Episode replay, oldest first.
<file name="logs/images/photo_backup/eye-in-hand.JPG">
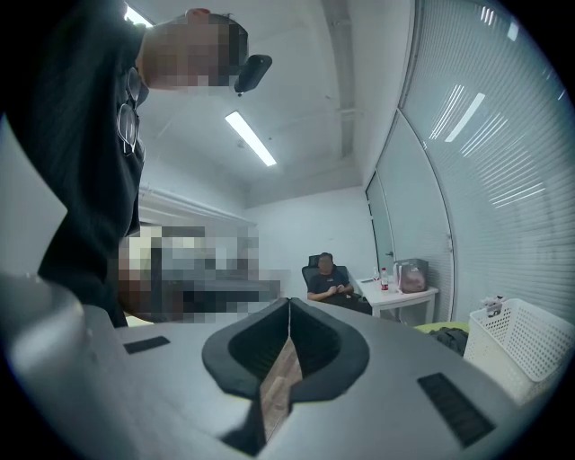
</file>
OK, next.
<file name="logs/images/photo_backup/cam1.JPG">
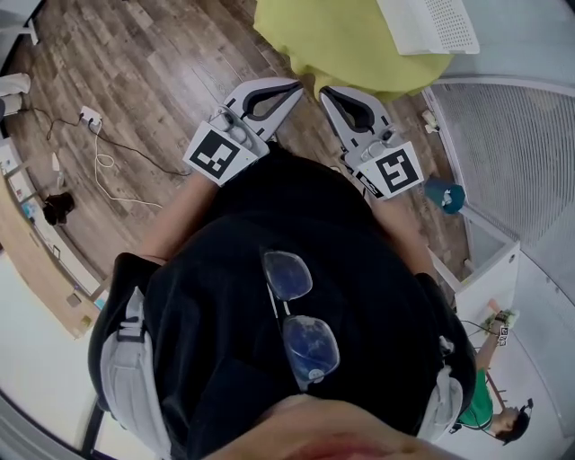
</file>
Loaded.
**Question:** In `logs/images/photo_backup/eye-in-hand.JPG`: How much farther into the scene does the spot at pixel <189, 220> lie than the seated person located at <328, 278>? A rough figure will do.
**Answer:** about 0.5 meters

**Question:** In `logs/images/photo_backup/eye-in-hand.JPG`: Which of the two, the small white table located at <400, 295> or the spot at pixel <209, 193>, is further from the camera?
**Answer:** the spot at pixel <209, 193>

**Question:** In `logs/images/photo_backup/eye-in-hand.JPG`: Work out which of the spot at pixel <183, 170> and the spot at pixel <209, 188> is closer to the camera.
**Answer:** the spot at pixel <183, 170>

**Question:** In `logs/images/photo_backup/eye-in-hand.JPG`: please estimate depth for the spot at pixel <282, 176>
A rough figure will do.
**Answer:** about 3.4 meters

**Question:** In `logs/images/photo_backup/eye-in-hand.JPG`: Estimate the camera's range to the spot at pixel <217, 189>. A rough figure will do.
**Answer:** about 2.7 meters

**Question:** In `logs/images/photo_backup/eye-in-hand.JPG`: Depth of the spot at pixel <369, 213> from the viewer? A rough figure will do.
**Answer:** about 2.6 meters

